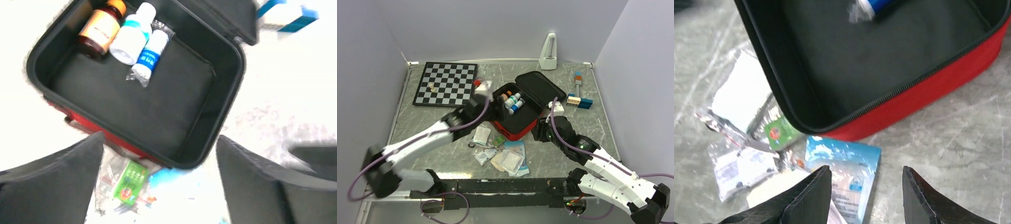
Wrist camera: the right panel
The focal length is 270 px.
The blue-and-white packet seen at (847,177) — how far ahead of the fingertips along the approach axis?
83 millimeters
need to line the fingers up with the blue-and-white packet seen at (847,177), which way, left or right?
left
